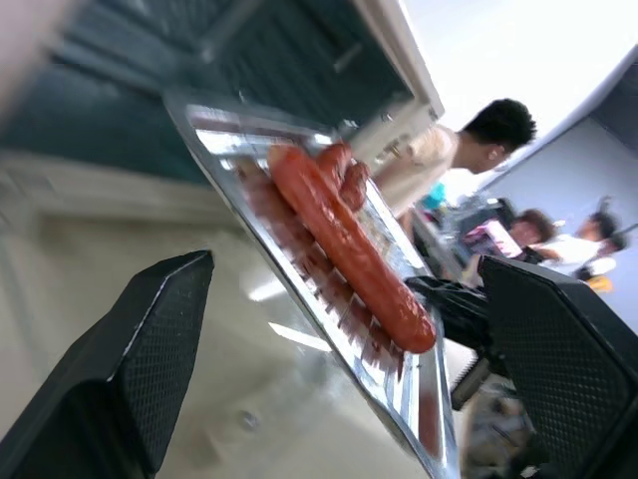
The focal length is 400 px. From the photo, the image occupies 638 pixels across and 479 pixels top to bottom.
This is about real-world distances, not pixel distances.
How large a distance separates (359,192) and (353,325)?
12.0 centimetres

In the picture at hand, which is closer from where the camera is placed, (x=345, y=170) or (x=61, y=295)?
(x=61, y=295)

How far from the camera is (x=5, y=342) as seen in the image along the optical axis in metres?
0.15

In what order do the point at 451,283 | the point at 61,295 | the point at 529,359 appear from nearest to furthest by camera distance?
1. the point at 529,359
2. the point at 61,295
3. the point at 451,283

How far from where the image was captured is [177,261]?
8.7cm

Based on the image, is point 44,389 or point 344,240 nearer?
point 44,389

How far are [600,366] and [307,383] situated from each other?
0.726ft

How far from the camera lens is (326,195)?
7.09 inches

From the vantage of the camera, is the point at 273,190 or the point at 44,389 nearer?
the point at 44,389

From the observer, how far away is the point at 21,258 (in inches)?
6.69

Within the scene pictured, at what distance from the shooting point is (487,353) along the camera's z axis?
10.48 inches

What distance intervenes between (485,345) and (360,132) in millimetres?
226

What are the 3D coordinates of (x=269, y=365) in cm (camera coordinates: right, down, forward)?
(-3.1, 7.8, 24.7)

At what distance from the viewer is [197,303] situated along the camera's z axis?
0.09 metres

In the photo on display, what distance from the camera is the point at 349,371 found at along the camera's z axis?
0.13 meters

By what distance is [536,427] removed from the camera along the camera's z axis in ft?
0.24

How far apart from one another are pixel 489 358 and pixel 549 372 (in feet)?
0.70

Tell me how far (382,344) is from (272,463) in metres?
0.09

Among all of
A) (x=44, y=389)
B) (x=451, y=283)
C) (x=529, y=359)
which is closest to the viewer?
(x=44, y=389)

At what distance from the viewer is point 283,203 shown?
0.18m

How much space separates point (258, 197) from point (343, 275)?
54 millimetres

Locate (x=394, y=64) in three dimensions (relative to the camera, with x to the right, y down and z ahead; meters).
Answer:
(0.061, -0.145, 0.320)

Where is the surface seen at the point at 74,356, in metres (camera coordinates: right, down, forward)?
(-0.038, 0.018, 0.061)
